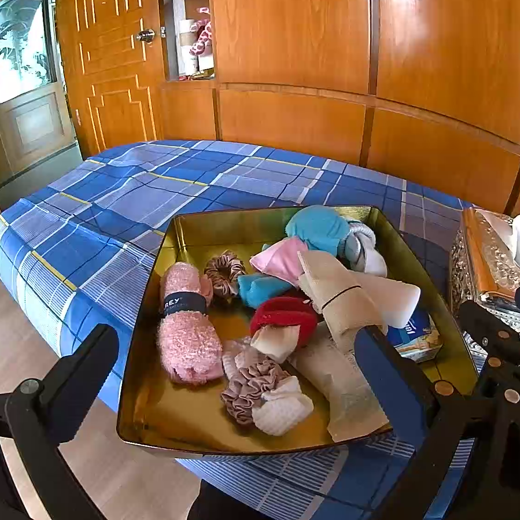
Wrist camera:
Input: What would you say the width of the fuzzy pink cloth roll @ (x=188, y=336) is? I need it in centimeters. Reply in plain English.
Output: Edge to edge, the fuzzy pink cloth roll @ (x=188, y=336) spans 4.4 cm.
